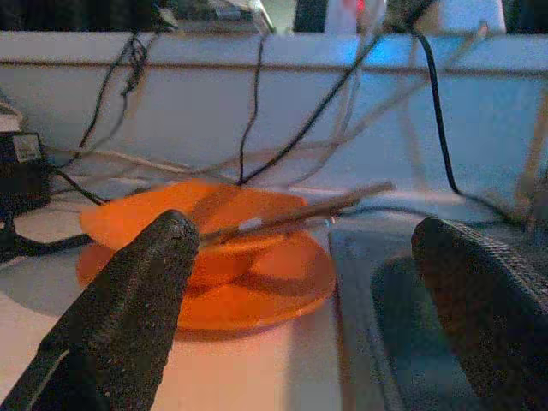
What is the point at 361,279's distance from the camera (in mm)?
332

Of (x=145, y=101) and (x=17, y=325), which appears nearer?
(x=17, y=325)

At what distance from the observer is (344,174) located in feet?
1.56

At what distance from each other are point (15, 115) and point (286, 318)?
1.536ft

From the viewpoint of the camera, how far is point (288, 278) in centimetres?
31.7

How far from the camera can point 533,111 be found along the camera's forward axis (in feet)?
1.36

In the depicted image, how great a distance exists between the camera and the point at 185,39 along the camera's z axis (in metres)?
0.43

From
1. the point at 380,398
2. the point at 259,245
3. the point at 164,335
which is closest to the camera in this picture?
the point at 164,335

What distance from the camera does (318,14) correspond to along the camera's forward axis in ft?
1.54

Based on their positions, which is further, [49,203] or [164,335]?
[49,203]

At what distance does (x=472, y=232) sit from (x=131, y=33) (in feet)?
1.59

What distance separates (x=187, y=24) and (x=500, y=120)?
392mm

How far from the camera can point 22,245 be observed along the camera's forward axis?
34.9 centimetres

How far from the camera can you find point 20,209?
44.9cm

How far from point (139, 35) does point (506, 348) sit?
49.6 cm

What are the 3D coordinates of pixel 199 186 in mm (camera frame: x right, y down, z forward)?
(-90, -21, 402)

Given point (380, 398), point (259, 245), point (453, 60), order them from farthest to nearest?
1. point (453, 60)
2. point (259, 245)
3. point (380, 398)

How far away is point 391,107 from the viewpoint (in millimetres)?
432

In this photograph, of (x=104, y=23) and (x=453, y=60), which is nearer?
(x=453, y=60)

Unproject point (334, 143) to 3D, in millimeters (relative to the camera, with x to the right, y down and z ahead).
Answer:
(75, -80, 458)

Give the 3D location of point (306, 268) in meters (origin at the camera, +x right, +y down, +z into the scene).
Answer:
(0.028, 0.061, 0.332)

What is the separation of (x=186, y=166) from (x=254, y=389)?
0.35 metres

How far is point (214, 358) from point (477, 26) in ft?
1.37
